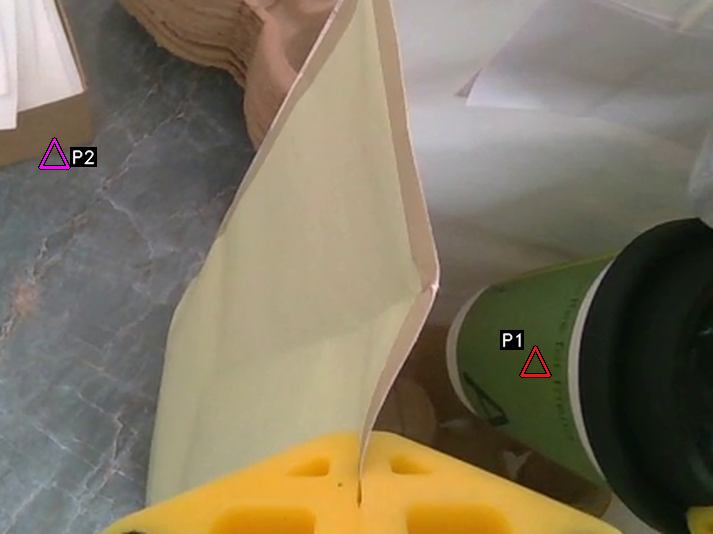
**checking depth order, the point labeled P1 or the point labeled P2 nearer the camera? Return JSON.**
{"result": "point labeled P1"}

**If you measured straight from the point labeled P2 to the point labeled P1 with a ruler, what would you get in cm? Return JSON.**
{"result_cm": 25.8}

